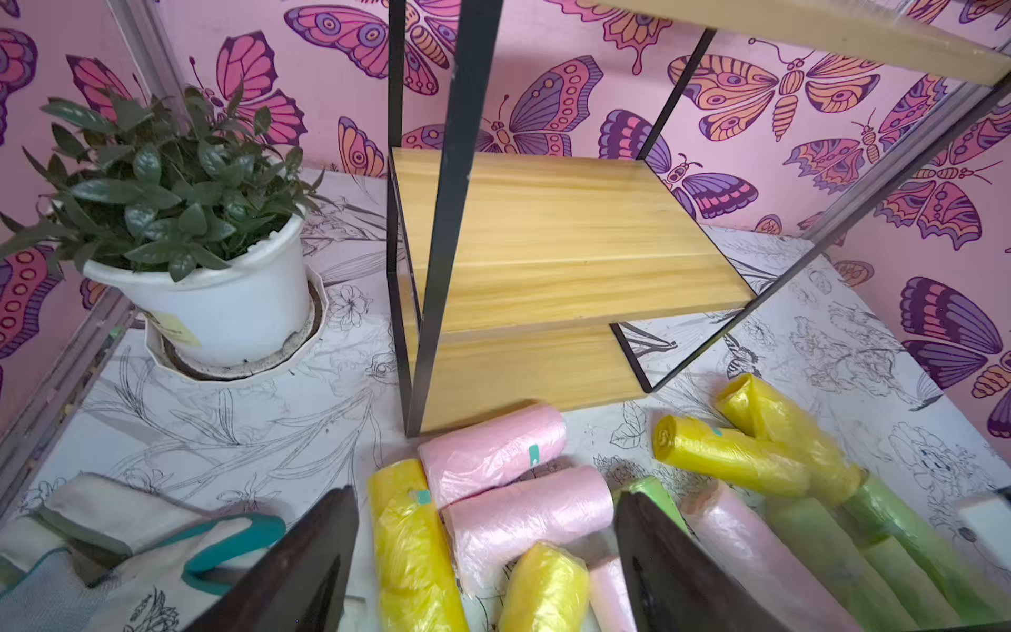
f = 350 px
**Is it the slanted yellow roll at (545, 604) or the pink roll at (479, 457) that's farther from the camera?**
the pink roll

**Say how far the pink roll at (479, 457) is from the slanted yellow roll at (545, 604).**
Roughly 4.2 inches in a straight line.

